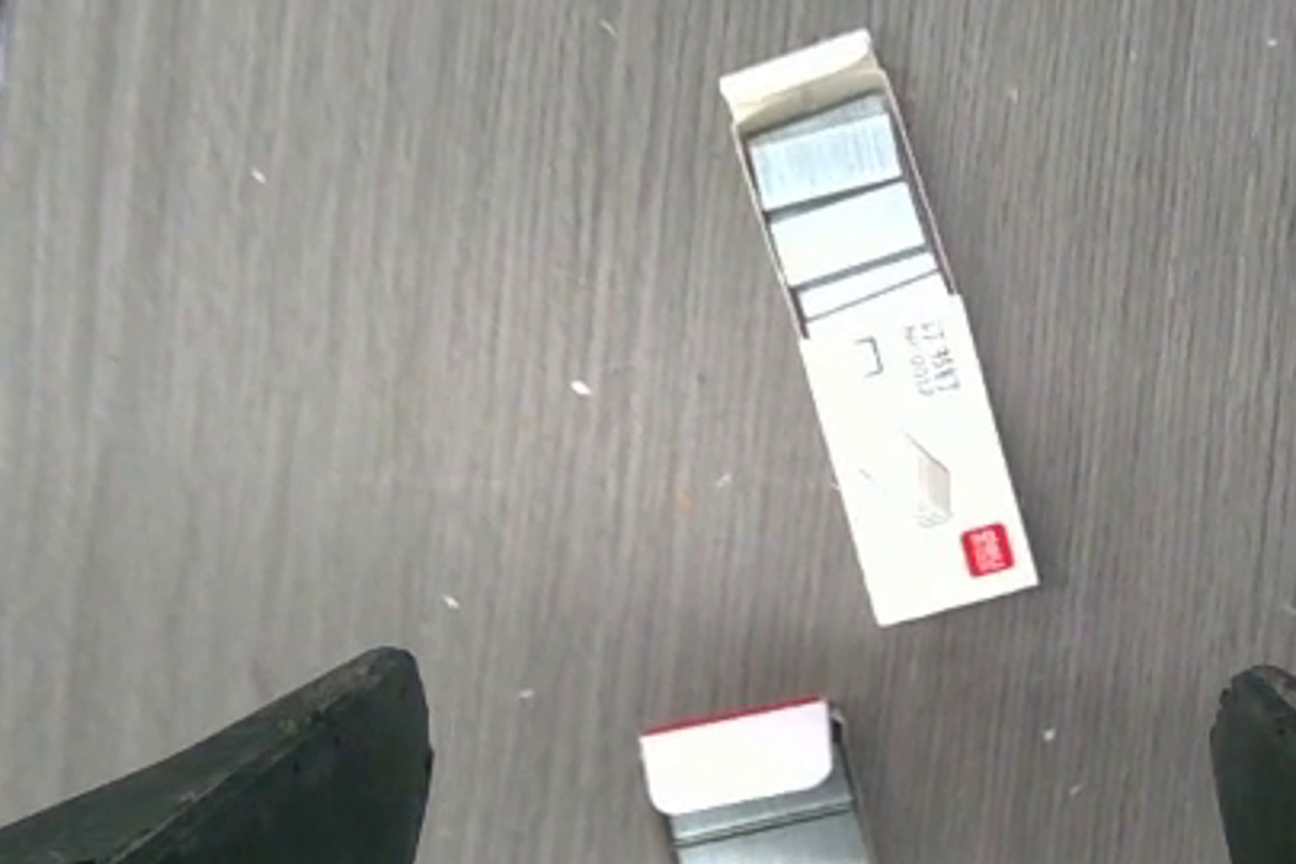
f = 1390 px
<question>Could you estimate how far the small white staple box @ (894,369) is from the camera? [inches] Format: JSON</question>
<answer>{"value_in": 9.8}</answer>
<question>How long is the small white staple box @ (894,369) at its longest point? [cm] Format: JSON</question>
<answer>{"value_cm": 10.5}</answer>
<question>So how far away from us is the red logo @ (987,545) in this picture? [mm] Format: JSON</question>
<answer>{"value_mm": 246}</answer>
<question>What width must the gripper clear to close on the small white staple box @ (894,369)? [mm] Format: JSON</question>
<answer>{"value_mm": 30}</answer>
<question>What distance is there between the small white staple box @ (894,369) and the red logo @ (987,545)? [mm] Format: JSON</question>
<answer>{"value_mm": 35}</answer>
